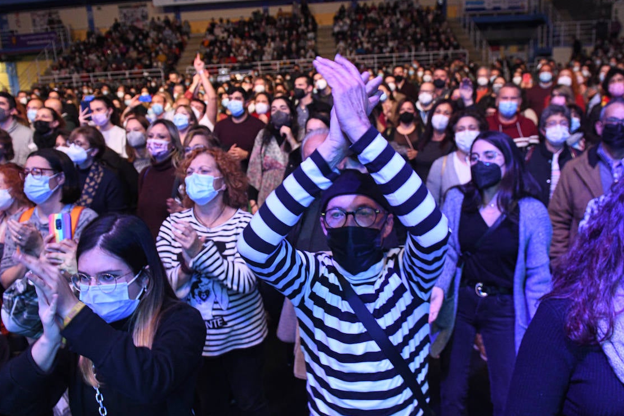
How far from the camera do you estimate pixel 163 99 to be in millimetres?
7699

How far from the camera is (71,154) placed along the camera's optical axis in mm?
4120

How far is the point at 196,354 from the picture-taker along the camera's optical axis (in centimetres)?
178

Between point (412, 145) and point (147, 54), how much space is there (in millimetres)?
22973

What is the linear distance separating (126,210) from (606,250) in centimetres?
384

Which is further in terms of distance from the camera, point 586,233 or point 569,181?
point 569,181

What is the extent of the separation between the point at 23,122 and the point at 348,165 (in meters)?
5.40

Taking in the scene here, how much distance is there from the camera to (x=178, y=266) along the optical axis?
2486 mm

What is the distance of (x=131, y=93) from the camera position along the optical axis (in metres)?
14.4

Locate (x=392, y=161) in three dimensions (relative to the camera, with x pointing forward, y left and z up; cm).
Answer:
(155, -22, 13)

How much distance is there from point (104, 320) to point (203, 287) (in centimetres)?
107

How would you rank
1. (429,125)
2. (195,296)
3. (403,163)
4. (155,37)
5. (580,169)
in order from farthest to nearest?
(155,37)
(429,125)
(580,169)
(195,296)
(403,163)

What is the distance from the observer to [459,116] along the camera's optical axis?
4171 mm

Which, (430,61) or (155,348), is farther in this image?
(430,61)

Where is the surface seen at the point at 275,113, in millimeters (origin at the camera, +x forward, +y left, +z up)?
(5430, 355, 916)

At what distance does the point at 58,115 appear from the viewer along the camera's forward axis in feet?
20.2

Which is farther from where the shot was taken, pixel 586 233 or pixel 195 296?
pixel 195 296

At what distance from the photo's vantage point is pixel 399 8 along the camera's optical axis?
88.7 ft

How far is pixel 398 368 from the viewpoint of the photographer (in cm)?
179

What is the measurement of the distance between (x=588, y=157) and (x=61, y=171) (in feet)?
10.9

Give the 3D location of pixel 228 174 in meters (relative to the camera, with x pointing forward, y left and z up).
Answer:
(3.10, 0.47, 0.19)

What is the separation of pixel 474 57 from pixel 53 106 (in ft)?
67.6

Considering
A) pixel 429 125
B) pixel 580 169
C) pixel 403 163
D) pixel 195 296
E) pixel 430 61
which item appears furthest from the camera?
pixel 430 61
